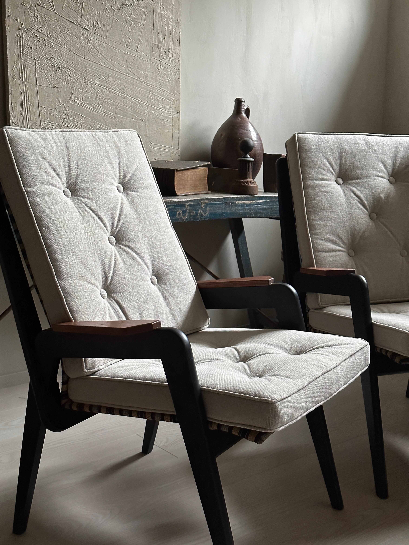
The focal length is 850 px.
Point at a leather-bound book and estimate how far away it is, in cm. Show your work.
Position in the image: (181, 176)
Edges: (155, 175), (207, 179)
Apparent span = sqrt((207 - 155)^2 + (179 - 175)^2) = 52 px
Real span ≈ 15.8 cm
Depth = focal length * real span / apparent span = 850 * 15.8 / 52 = 258.3 cm
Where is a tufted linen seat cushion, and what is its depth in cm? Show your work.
Position in the image: (238, 376)
Edges: (68, 392), (367, 363)
Apparent span = sqrt((367 - 68)^2 + (392 - 363)^2) = 300 px
Real span ≈ 63.0 cm
Depth = focal length * real span / apparent span = 850 * 63.0 / 300 = 178.5 cm
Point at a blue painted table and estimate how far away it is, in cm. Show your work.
Position in the image: (229, 213)
Edges: (164, 197), (252, 268)
Apparent span = sqrt((252 - 164)^2 + (268 - 197)^2) = 113 px
Real span ≈ 34.8 cm
Depth = focal length * real span / apparent span = 850 * 34.8 / 113 = 261.8 cm
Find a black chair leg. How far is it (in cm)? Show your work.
Position in the image: (28, 464)
Edges: (19, 534), (30, 385)
Apparent span = sqrt((30 - 19)^2 + (534 - 385)^2) = 149 px
Real span ≈ 33.0 cm
Depth = focal length * real span / apparent span = 850 * 33.0 / 149 = 188.3 cm
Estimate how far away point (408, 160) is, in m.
2.40
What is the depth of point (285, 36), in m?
3.10
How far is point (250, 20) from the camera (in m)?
2.99
